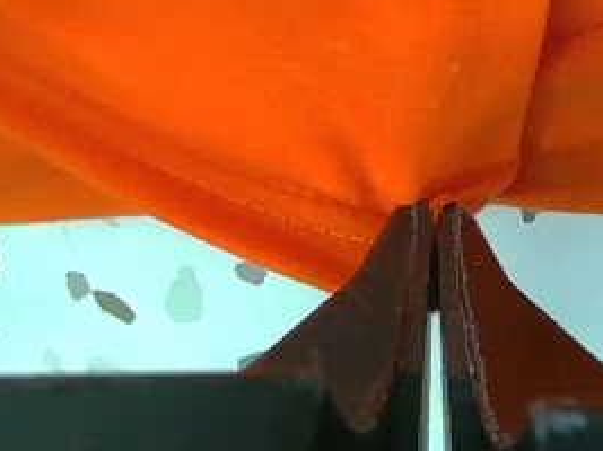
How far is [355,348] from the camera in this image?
0.089 meters

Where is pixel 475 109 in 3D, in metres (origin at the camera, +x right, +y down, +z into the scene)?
(0.029, -0.019, 0.144)

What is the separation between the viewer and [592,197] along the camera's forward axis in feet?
0.504

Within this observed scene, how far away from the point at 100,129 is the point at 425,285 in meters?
0.093

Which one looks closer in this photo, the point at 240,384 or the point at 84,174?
the point at 240,384

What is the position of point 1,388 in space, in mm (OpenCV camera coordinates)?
(-11, 6, 37)

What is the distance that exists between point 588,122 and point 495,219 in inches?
1.84

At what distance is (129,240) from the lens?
24.8cm

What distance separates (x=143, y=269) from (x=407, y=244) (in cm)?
13.9

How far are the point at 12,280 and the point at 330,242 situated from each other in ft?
0.476

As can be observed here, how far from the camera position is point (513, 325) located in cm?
9.3

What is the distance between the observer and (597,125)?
0.148 m

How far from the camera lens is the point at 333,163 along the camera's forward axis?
160 millimetres

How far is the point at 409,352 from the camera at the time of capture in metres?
0.088

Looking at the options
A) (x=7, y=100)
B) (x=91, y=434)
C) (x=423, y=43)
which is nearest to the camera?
(x=91, y=434)

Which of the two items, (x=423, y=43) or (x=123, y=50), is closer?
(x=423, y=43)

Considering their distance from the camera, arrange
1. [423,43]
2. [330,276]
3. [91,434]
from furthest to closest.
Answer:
[330,276], [423,43], [91,434]

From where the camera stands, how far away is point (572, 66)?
144 millimetres

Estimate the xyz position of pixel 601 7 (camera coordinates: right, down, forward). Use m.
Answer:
(0.049, -0.036, 0.139)

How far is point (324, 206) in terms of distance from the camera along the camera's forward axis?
0.542 feet

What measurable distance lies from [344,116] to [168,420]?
12.4 centimetres

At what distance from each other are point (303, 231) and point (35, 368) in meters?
0.157
